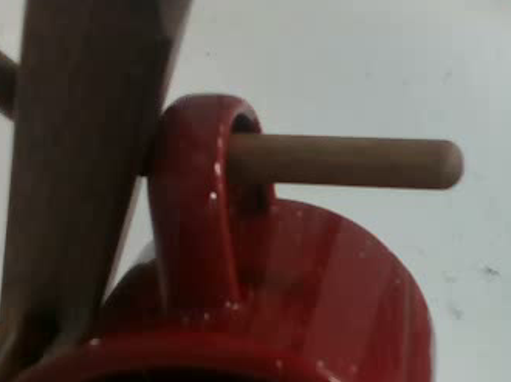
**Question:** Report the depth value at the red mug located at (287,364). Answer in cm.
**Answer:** Approximately 15.8 cm.

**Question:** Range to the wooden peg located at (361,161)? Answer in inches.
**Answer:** Approximately 6.6 in.

